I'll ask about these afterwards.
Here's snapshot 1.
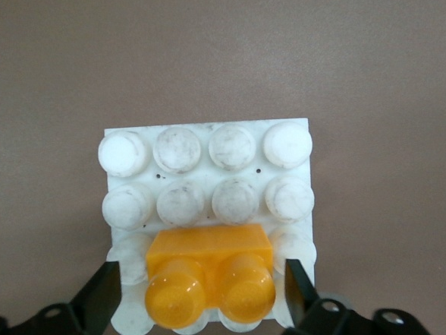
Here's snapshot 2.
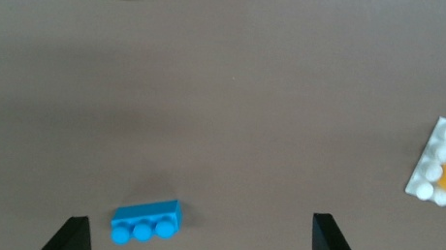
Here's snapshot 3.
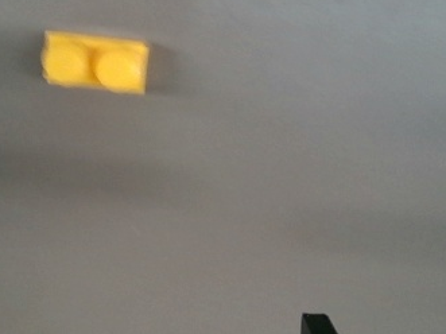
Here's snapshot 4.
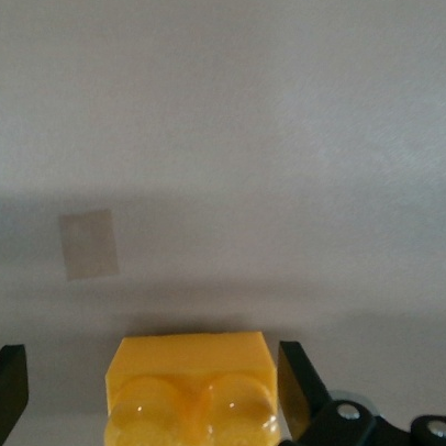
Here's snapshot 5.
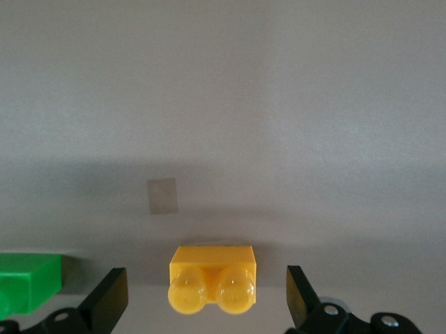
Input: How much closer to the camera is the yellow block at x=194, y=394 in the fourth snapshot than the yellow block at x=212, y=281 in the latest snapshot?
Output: 3.8 cm
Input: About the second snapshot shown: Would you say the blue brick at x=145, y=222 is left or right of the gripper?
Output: left
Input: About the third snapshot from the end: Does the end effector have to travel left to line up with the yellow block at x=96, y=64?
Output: yes
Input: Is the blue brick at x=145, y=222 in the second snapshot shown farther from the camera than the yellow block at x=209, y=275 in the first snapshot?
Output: yes
